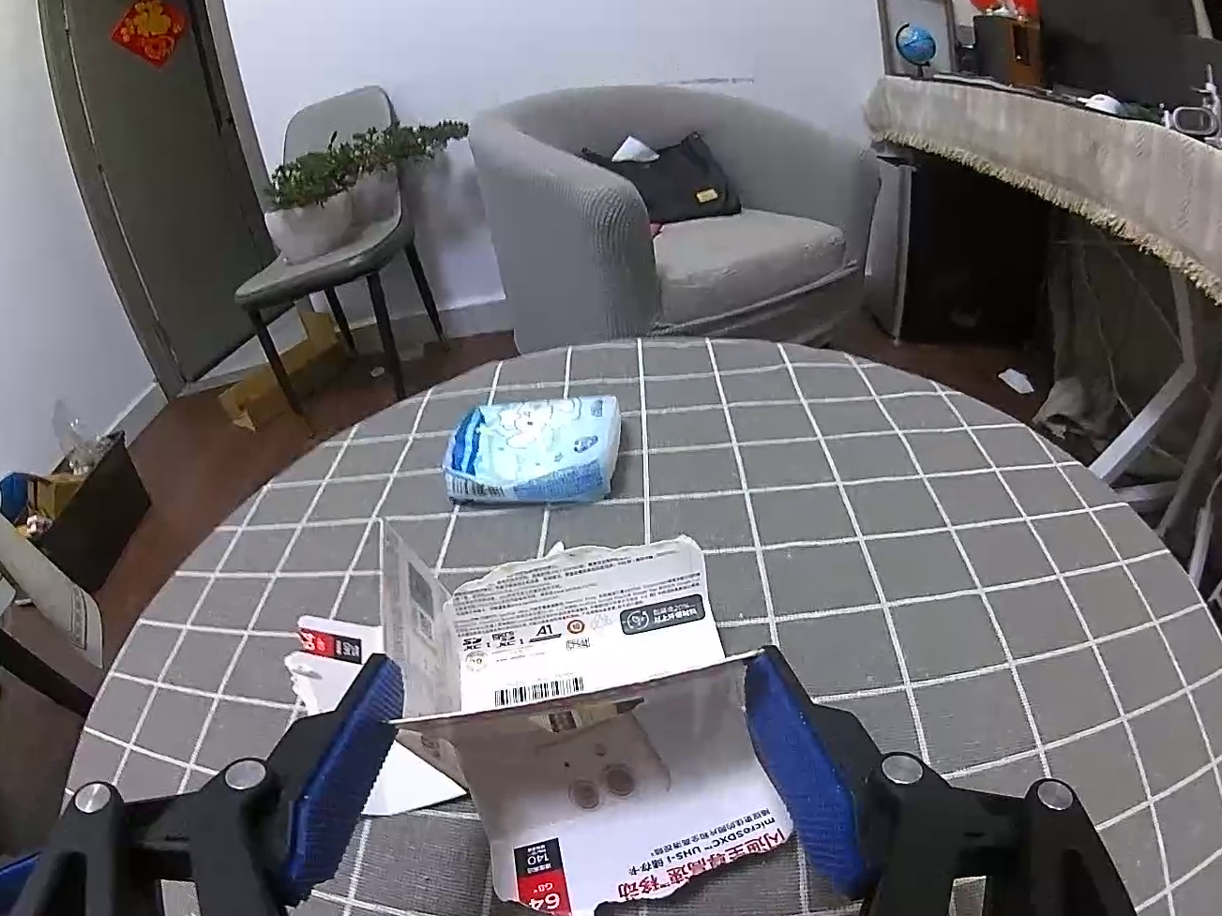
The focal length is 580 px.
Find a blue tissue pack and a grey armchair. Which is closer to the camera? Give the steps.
Blue tissue pack: at (537, 439), depth ≈ 24.8 cm
Grey armchair: at (669, 228), depth ≈ 104.9 cm
Compare the depths: 24.8 < 104.9
Closer: blue tissue pack
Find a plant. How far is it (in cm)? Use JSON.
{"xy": [315, 180], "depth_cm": 102.0}
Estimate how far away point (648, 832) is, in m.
0.12
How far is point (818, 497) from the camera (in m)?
0.22
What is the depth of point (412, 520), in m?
0.25
